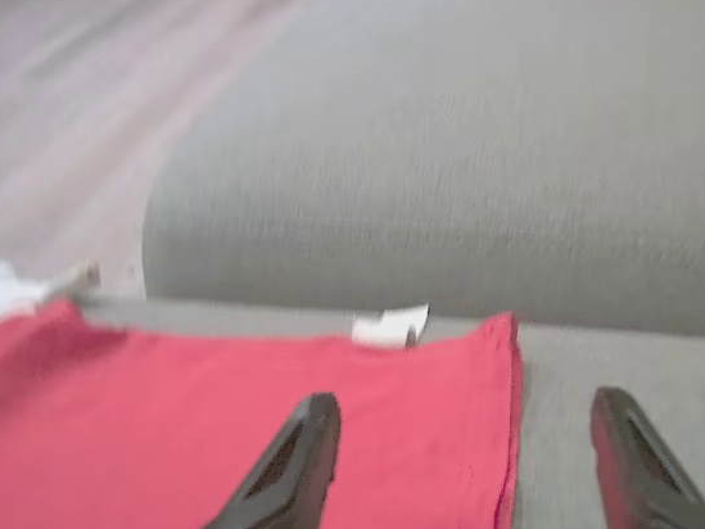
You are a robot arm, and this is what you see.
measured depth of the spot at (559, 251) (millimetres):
391
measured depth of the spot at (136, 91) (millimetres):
1552
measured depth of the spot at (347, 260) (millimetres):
441
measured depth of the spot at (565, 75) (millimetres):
487
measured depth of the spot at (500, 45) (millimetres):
539
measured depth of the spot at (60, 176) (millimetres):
1303
